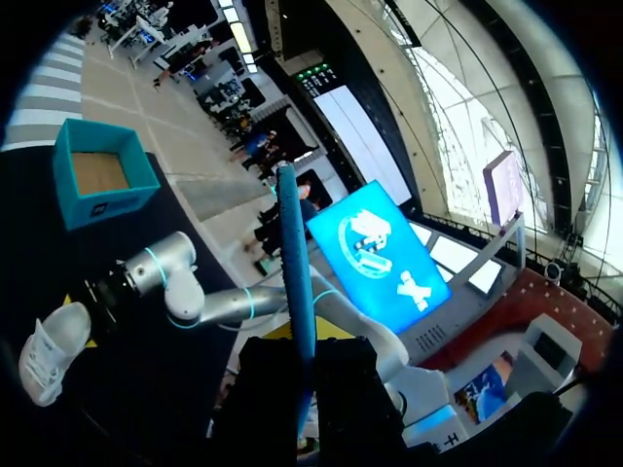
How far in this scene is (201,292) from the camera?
0.412 metres

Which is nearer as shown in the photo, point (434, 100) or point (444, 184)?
point (434, 100)

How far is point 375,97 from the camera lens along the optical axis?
5824 mm

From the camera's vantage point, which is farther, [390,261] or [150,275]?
[390,261]

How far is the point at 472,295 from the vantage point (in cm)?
204.5

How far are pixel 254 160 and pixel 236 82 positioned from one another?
119.14 inches

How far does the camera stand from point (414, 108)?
526.2cm

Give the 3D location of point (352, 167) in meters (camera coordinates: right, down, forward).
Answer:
(1.646, -2.696, 7.450)

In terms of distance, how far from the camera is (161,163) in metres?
2.070

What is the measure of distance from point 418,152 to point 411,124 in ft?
3.363

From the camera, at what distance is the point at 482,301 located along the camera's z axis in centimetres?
184.0

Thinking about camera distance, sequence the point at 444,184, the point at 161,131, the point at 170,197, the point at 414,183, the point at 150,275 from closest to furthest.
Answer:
the point at 150,275 < the point at 170,197 < the point at 161,131 < the point at 444,184 < the point at 414,183

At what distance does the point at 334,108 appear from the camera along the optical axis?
6.564 meters

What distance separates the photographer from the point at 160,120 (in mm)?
2365

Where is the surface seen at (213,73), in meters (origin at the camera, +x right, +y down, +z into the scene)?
(-3.163, -5.428, 4.581)

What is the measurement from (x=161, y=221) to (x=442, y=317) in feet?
9.994

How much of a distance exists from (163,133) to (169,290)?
3333mm
